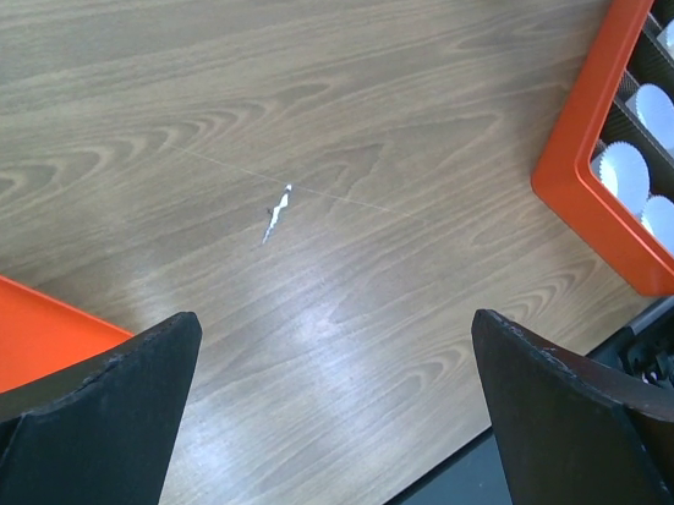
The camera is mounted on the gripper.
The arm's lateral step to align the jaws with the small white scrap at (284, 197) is 4 cm to the left.
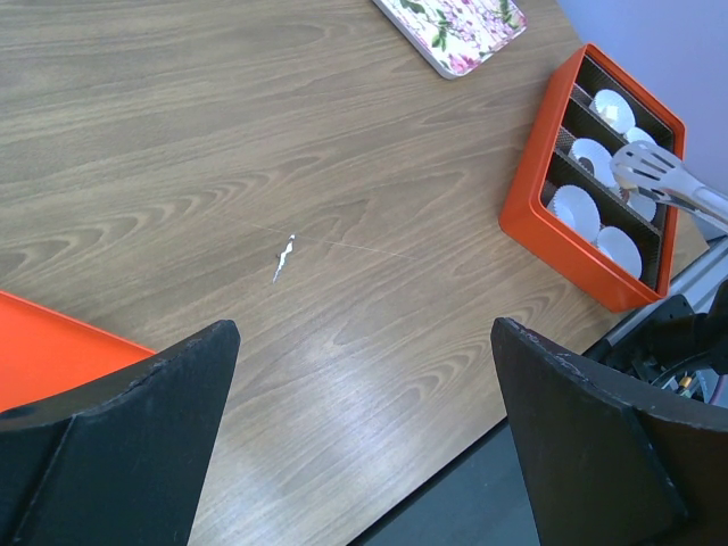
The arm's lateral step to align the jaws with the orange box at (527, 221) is 17 cm to the right.
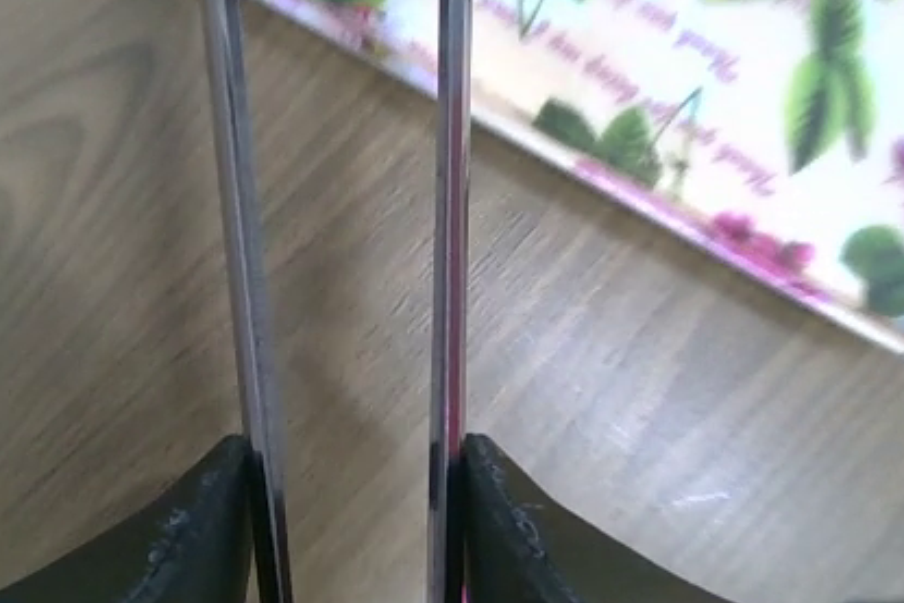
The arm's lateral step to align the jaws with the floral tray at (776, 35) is 9 cm to the right.
